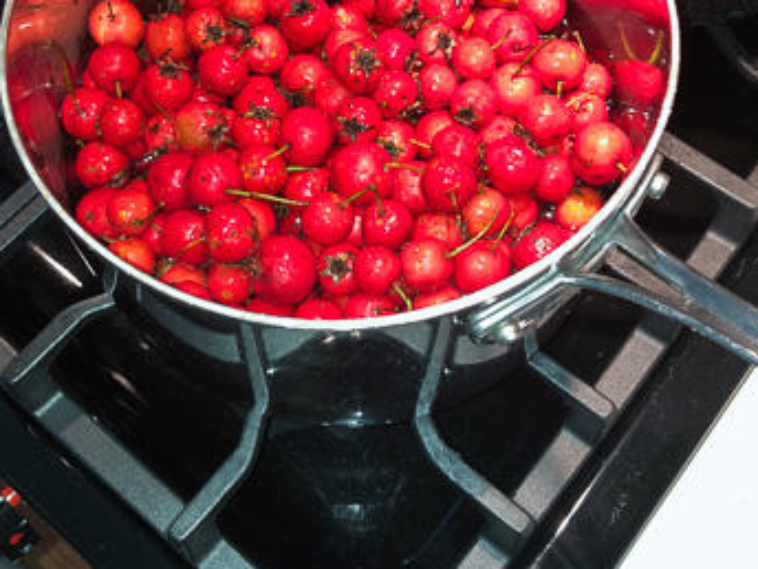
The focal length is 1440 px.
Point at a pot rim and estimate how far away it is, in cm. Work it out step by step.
Location: (461, 305)
Edges: (5, 27), (653, 159)
Apparent size = √((653 − 5)² + (159 − 27)²) = 661 px
Actual size ≈ 21.3 cm
Depth = focal length × actual size ÷ apparent size = 1440 × 21.3 ÷ 661 = 46.4 cm
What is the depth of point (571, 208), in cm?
57.8
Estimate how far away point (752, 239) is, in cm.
58.5
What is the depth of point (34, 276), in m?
0.590
